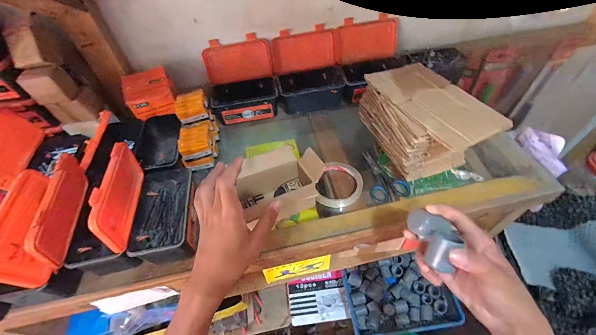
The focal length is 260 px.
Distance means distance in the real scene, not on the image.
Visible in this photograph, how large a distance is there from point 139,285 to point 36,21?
44.7 cm

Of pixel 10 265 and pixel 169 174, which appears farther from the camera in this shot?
pixel 169 174

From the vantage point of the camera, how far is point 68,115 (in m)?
0.495

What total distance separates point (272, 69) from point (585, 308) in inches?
30.52

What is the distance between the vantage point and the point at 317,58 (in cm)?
60.4

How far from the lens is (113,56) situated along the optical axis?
0.529 metres

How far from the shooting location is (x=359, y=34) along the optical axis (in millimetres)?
597

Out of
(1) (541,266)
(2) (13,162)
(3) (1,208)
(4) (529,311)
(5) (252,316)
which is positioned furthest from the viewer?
(5) (252,316)

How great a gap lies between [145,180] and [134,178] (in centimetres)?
3.0

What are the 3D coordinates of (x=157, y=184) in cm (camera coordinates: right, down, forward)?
(-24.0, 2.9, 44.6)

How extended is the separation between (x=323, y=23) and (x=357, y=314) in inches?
29.84

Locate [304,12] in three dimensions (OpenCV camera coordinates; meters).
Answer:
(0.015, -0.336, 0.568)

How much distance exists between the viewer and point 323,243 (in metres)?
0.421

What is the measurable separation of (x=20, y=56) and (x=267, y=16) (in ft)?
1.432

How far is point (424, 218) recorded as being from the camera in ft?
0.991

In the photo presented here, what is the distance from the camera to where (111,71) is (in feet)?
1.791

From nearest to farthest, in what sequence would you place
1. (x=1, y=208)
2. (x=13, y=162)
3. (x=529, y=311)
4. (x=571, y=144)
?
(x=529, y=311), (x=1, y=208), (x=13, y=162), (x=571, y=144)

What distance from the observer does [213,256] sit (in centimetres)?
31.4

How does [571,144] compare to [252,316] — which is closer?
[252,316]

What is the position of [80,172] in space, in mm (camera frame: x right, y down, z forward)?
(-338, 7, 407)

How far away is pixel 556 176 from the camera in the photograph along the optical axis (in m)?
0.458

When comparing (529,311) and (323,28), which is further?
(323,28)

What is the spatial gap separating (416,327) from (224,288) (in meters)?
0.645
